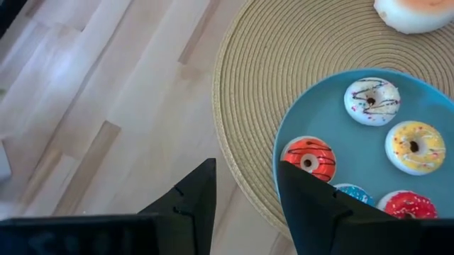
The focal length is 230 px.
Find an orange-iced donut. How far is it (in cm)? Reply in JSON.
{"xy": [306, 151], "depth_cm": 20.9}
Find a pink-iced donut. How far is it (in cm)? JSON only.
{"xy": [402, 204], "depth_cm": 19.7}
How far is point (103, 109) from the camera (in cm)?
25.9
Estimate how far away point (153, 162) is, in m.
0.242
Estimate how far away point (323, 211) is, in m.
0.066
